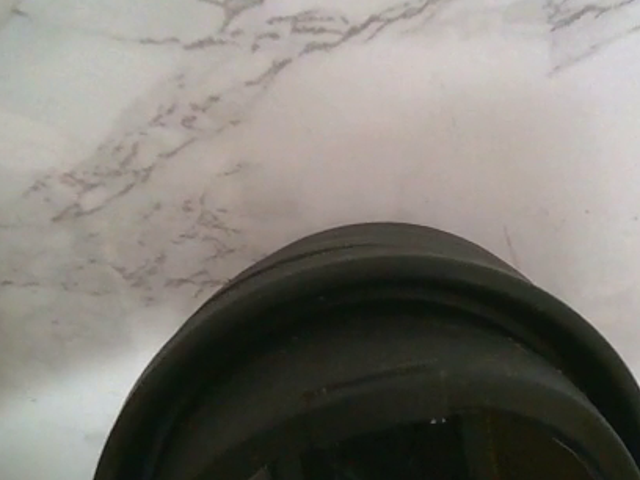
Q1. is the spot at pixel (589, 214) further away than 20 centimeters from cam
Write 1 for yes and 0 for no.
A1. 0

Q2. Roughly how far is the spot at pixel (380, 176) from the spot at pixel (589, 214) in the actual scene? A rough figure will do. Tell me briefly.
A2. ~5 centimeters

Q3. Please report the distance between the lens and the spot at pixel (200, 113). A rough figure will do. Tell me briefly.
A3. 14 centimeters or so.

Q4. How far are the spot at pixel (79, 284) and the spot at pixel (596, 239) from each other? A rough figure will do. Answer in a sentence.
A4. My estimate is 12 centimeters.

